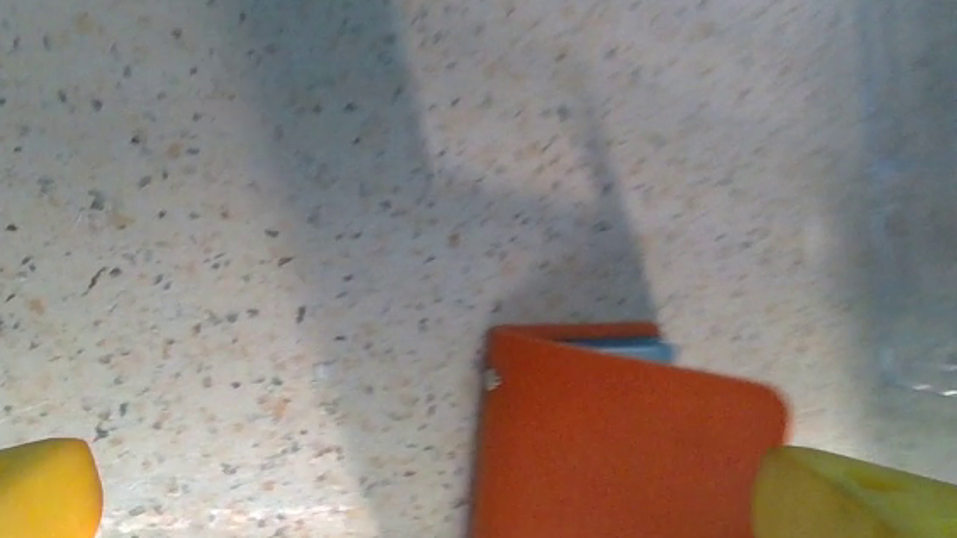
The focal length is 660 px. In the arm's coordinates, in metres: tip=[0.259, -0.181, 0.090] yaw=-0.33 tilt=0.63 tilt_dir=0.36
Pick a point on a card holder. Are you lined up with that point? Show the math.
Card holder: pixel (601, 493)
Going straight down, the gripper lands at: (266, 349)
Error right in the picture ≈ 0.076 m
Error up in the picture ≈ -0.039 m
Picture right, in the arm's axes = (cos(yaw), sin(yaw)) = (cos(-0.33), sin(-0.33)) = (0.946, -0.324)
Picture up, in the arm's axes = (-sin(yaw), cos(yaw)) = (0.324, 0.946)
Move = error right * picture right + error up * picture up = 0.076 * (0.946, -0.324) + (-0.039) * (0.324, 0.946) = (0.059, -0.062) m
Goal = tip + move = (0.259, -0.181) + (0.059, -0.062) = (0.318, -0.243) m
Distance to move = sqrt(0.059^2 + (-0.062)^2) = 0.086 m
Lined up (within 0.02 m)? 0.086 >= 0.02, so no
